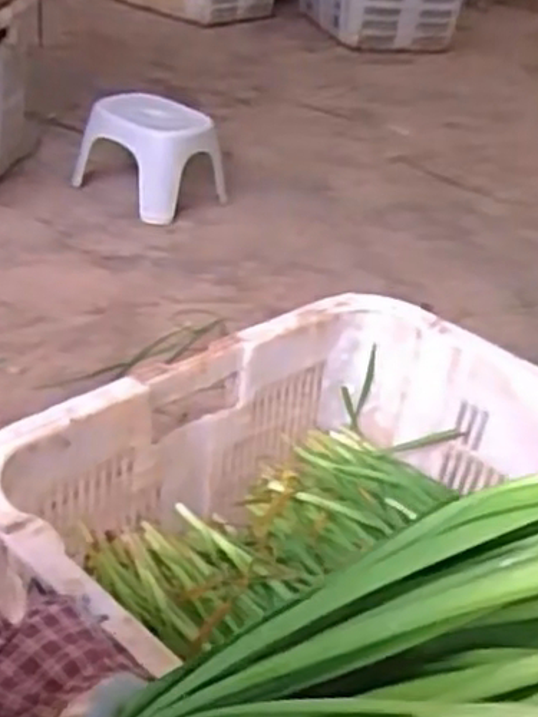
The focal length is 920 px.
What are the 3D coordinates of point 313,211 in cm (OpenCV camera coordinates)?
(9.2, -30.9, 197.7)

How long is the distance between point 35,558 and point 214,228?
4.438ft

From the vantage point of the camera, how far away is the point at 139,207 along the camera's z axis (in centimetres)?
181.4

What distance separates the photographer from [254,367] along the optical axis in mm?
811

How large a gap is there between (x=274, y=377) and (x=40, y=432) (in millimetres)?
257

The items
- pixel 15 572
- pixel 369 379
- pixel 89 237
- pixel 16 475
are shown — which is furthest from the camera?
pixel 89 237

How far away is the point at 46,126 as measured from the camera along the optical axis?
2211mm

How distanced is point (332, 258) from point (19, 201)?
621 mm

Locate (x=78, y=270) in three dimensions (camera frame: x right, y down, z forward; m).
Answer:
(-0.339, -0.156, 1.625)

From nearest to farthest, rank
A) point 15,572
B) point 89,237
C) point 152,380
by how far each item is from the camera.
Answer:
point 15,572 < point 152,380 < point 89,237

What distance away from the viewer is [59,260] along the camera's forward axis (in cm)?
164.3

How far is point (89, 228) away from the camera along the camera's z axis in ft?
5.816

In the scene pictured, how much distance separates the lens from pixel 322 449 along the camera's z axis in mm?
880

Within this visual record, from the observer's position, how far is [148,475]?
29.86 inches

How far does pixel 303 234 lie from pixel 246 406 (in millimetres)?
1080

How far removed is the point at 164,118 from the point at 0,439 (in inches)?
52.48

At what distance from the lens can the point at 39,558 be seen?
54.6 centimetres

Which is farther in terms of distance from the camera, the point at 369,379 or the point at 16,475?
the point at 369,379

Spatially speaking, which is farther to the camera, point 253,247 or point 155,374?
point 253,247

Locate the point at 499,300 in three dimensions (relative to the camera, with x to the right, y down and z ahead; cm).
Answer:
(43.7, -10.9, 179.9)

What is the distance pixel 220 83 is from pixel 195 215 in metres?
0.893

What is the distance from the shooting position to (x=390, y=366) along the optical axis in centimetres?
89.0

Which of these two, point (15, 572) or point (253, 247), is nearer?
point (15, 572)
